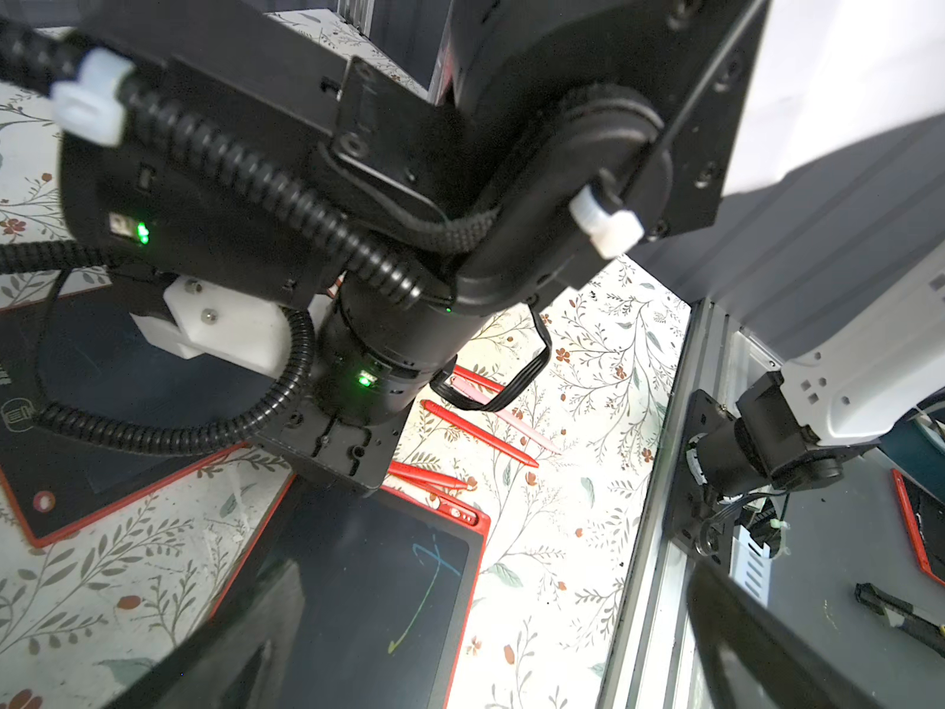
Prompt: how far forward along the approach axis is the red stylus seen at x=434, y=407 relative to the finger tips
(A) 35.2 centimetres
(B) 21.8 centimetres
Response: (B) 21.8 centimetres

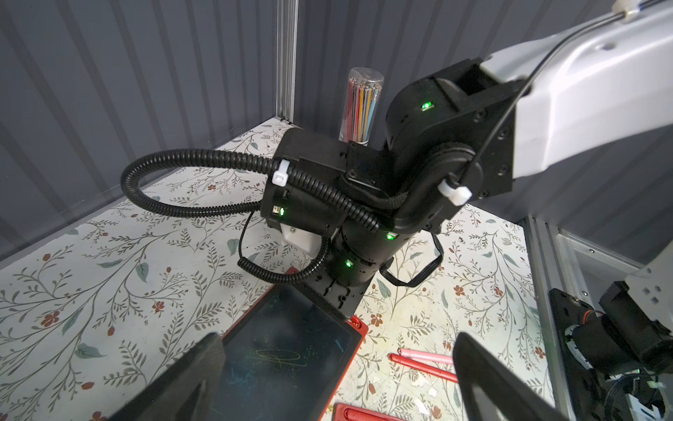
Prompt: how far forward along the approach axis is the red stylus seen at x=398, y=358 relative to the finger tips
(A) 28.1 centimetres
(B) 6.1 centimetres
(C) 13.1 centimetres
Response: (C) 13.1 centimetres

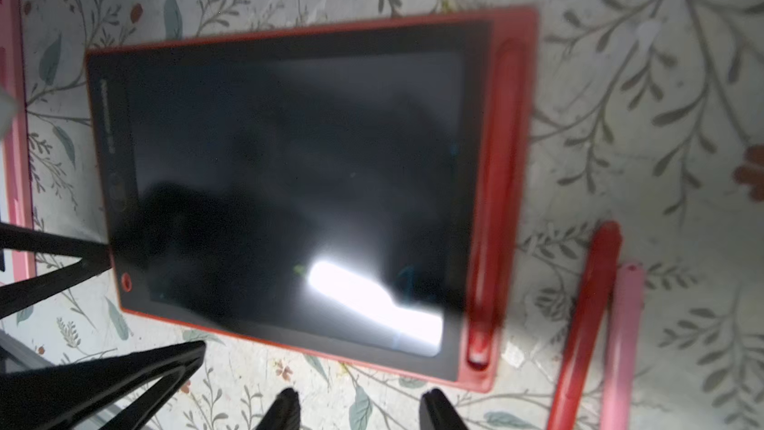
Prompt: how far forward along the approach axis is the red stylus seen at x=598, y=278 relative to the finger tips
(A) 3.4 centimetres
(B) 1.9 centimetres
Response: (A) 3.4 centimetres

